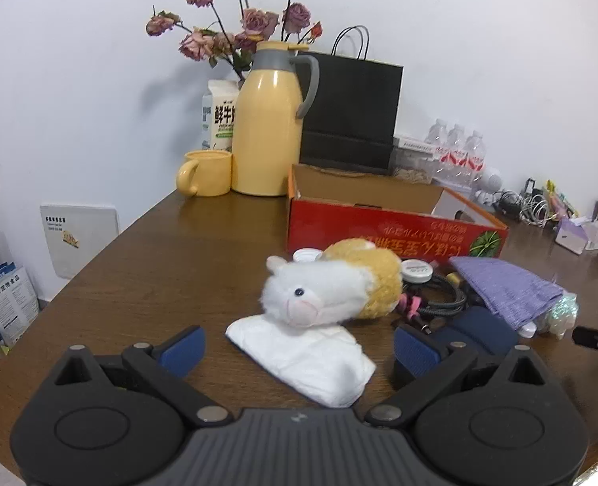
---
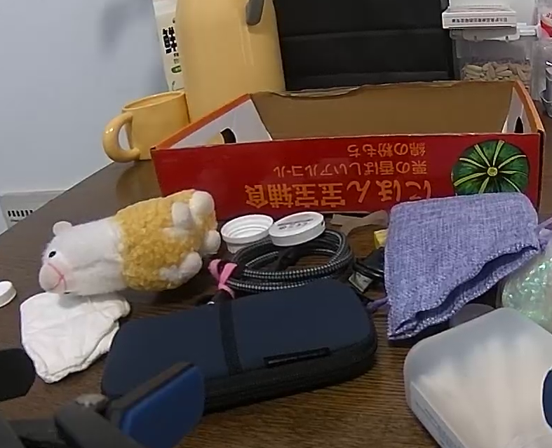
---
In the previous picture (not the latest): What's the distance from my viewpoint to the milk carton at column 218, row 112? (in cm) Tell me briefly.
I'd estimate 58.0 cm.
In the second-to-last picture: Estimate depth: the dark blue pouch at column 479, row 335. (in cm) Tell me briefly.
20.9 cm.
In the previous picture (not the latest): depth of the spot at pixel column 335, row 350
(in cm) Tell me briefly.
About 21.4 cm from the camera.
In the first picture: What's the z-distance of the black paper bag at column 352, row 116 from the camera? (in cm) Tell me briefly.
64.8 cm.
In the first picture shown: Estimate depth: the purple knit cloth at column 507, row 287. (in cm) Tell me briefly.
Maybe 28.3 cm.
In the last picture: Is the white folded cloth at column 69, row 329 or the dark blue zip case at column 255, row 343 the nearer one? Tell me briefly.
The dark blue zip case is the nearer one.
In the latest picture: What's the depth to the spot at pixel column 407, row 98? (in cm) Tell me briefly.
57.8 cm from the camera.
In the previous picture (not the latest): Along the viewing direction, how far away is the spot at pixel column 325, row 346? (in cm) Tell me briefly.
Looks like 21.6 cm.
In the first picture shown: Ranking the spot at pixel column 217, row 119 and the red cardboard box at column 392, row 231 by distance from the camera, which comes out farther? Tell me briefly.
The spot at pixel column 217, row 119 is farther.
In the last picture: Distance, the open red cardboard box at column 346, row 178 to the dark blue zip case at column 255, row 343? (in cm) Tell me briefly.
Looks like 19.3 cm.
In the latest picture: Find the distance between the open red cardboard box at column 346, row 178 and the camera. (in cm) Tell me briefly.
That's 40.3 cm.
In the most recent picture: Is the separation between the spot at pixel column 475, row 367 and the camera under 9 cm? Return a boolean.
False
